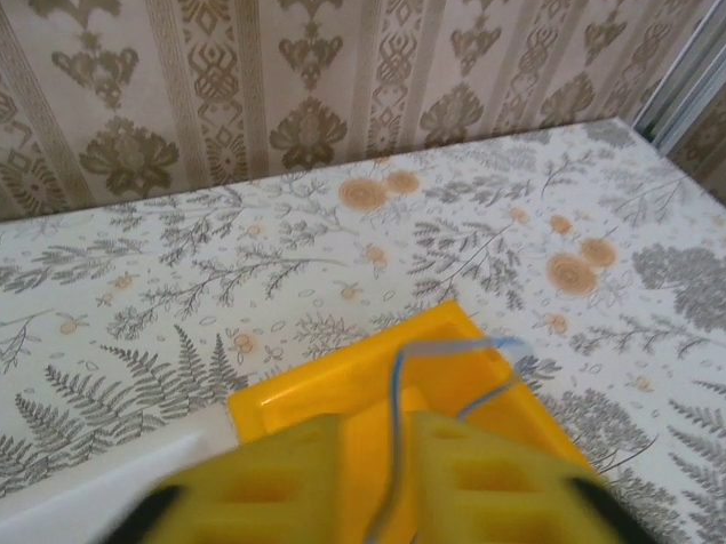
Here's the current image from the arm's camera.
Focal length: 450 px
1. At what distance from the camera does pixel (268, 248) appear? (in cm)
33.2 cm
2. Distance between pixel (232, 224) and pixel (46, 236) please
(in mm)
129 mm
